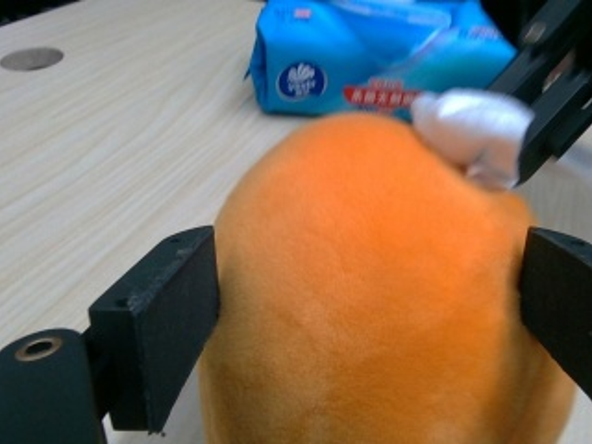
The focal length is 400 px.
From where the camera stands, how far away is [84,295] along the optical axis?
0.680 ft

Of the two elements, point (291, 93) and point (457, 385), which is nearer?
point (457, 385)

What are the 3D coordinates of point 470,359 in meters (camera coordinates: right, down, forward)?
(0.039, 0.031, 0.086)

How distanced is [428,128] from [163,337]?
8.2cm

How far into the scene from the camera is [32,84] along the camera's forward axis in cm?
35.2

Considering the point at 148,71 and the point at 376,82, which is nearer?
the point at 376,82

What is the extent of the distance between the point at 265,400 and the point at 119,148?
0.25m

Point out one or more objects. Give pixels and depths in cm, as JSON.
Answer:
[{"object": "plush", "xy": [367, 298], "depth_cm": 9.0}]

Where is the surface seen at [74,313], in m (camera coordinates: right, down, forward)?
(-0.104, 0.043, 0.200)

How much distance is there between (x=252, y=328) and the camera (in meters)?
0.10

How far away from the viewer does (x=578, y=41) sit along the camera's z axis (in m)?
0.13

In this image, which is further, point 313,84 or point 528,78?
point 313,84

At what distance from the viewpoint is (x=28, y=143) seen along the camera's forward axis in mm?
294

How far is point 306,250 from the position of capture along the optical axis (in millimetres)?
97

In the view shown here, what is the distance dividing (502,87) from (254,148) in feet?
0.63

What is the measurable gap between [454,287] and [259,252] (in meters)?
0.05

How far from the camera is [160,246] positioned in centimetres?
8.7

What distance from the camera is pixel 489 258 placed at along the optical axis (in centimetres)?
9.4
